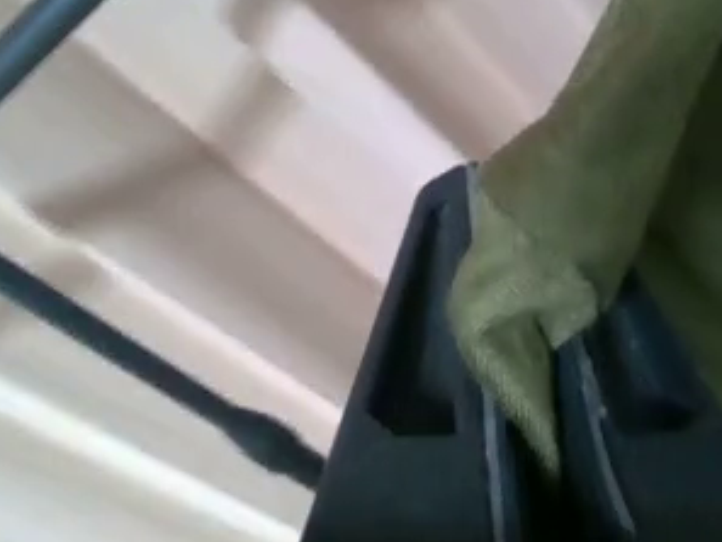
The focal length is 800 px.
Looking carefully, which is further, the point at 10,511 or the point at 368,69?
the point at 10,511

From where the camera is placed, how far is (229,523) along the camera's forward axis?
0.928 metres

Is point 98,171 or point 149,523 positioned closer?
point 98,171

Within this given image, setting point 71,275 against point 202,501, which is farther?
point 202,501

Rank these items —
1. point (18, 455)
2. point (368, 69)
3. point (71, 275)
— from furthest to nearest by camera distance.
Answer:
point (18, 455) → point (71, 275) → point (368, 69)

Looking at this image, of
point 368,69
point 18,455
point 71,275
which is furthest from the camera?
point 18,455

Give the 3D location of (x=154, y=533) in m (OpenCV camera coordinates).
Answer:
(-0.235, 0.300, 0.962)

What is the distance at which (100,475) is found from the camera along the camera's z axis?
87.7 centimetres

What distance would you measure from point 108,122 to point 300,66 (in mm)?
189

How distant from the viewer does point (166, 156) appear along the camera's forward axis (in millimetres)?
663

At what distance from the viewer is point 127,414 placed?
788mm

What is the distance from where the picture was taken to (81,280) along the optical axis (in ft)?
2.181

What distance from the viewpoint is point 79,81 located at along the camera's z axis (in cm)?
61.6

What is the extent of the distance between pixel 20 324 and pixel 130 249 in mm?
143

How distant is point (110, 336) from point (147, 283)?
0.157 m

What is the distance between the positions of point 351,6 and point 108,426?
1.521ft

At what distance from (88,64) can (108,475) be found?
1.480 ft

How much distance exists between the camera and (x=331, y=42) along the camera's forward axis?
1.694 ft

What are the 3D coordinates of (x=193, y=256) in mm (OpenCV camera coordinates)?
(-139, -14, 686)

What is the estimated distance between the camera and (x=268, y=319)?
733mm

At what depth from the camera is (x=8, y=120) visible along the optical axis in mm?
596

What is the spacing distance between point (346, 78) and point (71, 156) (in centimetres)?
23.0

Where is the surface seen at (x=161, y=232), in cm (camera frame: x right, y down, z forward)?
(-16.1, -3.4, 66.8)
